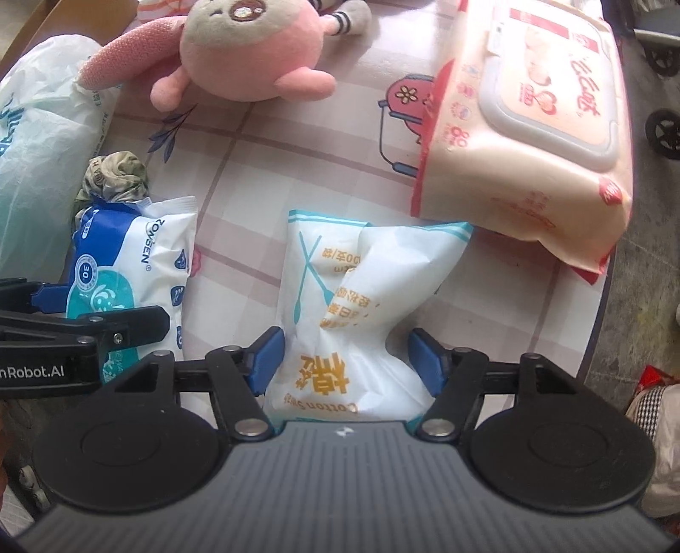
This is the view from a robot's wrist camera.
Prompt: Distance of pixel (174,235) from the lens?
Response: 15.3 cm.

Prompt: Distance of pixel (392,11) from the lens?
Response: 19.0 cm.

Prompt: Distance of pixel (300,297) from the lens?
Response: 13.6 cm.

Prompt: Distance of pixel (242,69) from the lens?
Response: 14.8 cm.

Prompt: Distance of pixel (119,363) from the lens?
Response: 13.4 cm.

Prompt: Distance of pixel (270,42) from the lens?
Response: 13.9 cm.

